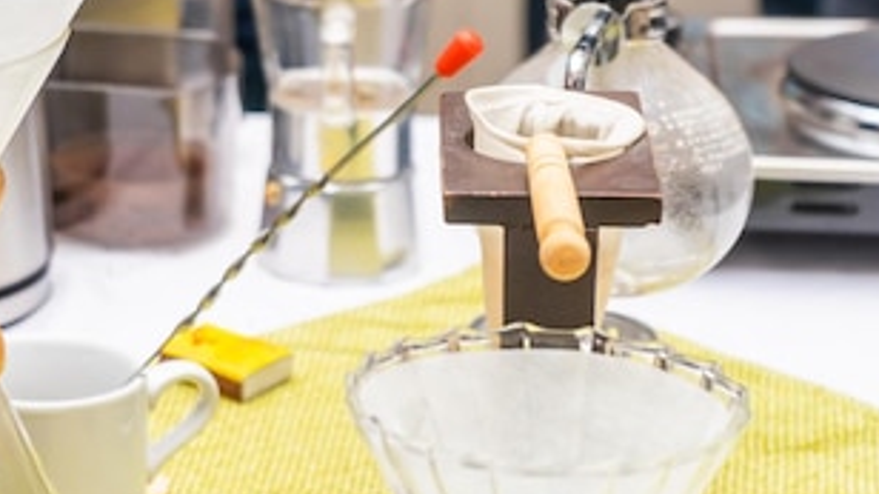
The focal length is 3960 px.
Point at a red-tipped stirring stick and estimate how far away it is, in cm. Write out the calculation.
Pixel: (326, 178)
Endpoints: (138, 372), (478, 35)
Span in the image = sqrt((478 - 138)^2 + (372 - 35)^2) = 479 px
Physical span ≈ 17.7 cm
Depth = focal length * physical span / span in the image = 3960 * 17.7 / 479 = 146.3 cm
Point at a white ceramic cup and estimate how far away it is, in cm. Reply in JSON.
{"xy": [98, 424], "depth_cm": 138.6}
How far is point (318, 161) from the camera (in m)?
1.738
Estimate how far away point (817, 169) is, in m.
1.686
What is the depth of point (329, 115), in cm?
173.5
